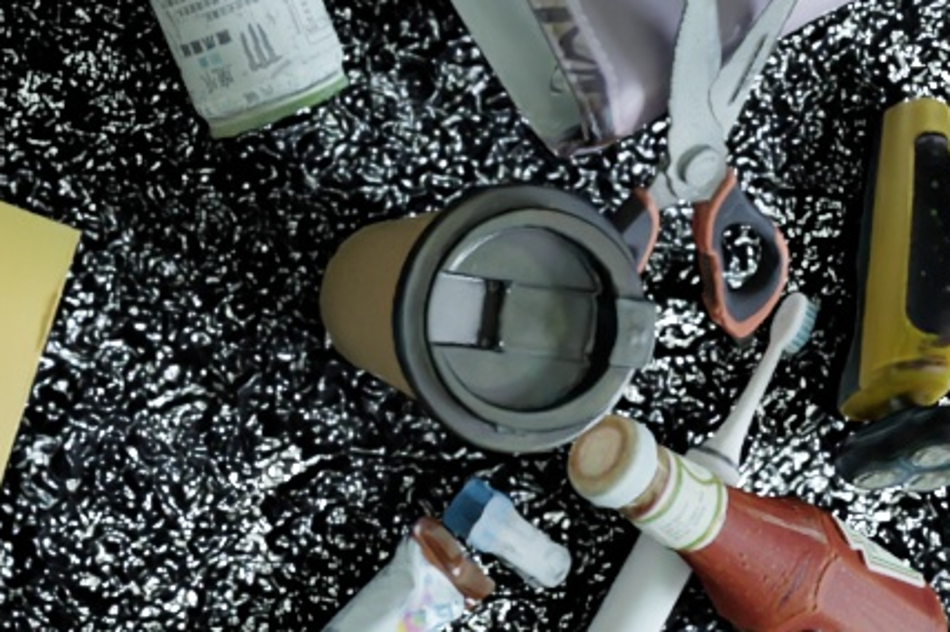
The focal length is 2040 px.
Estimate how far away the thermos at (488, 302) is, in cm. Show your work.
Opposite edges: (321, 319), (658, 319)
True size across the view ≈ 12.2 cm
Apparent size = 658 - 321 = 337 px
Depth = focal length * true size / apparent size = 2040 * 12.2 / 337 = 73.9 cm
